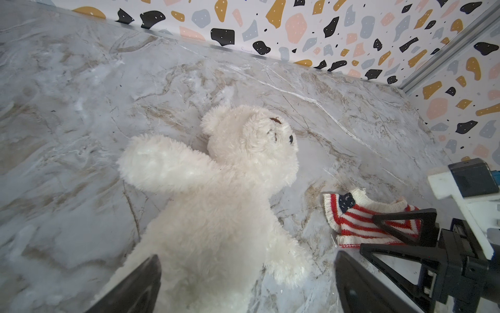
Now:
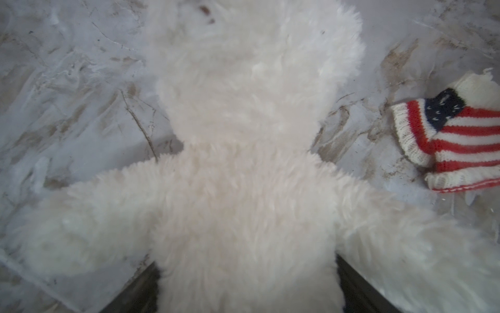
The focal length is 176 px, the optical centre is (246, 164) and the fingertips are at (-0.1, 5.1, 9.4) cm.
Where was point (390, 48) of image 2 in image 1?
[310, 183]
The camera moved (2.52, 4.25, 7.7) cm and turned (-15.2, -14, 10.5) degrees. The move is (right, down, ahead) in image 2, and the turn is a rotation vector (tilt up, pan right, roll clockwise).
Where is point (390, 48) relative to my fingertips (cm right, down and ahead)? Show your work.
Same point in image 1: (310, 183)
Lens distortion: small, but non-square pixels can throw off triangulation
Depth by eye: about 18.5 cm
Right of the camera: about 15.2 cm
Down from the camera: about -11.5 cm
From the fingertips = (right, down, depth) - fingertips = (15.2, -11.5, 18.5) - (-0.1, 5.1, 9.4) = (15.3, -16.6, 9.1) cm
Is that point where the fingertips would close? no
